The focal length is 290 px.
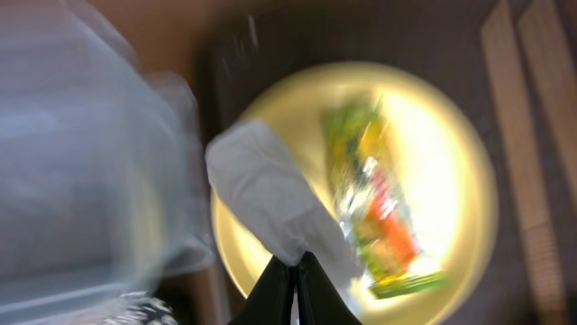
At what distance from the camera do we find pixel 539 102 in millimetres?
215

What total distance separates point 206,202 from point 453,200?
173mm

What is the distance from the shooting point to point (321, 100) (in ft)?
0.684

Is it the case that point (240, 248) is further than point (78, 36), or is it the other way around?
point (78, 36)

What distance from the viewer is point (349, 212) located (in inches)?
7.81

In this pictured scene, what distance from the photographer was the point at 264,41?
22.2cm

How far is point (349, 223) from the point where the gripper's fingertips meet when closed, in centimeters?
10.8

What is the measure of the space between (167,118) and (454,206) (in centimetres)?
21.3

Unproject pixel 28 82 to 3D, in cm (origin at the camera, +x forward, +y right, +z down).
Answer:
(21.6, -19.6, -6.0)

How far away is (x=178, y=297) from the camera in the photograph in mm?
200

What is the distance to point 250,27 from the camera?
0.732ft

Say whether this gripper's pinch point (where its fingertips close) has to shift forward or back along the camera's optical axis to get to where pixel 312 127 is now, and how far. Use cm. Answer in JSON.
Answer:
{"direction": "forward", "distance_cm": 11.3}

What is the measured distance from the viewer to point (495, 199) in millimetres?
210

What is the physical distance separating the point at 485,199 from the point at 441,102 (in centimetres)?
7.5

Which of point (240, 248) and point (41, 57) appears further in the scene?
point (41, 57)

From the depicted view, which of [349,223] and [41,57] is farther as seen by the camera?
[41,57]

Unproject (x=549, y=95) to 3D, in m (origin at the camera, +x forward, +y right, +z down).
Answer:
(0.215, 0.192, -0.050)

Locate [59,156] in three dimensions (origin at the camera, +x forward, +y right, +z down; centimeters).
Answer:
(21.1, -16.9, -0.5)

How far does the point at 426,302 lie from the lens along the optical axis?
0.192 meters

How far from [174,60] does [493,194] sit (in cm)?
25.5

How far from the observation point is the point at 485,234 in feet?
0.634

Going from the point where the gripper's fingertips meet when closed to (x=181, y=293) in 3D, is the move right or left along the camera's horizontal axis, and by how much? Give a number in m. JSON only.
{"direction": "left", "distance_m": 0.075}

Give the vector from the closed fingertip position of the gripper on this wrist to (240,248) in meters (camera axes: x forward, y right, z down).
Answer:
(0.103, -0.033, 0.024)

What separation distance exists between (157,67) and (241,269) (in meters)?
0.160

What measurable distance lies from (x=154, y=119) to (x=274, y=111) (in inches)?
3.29
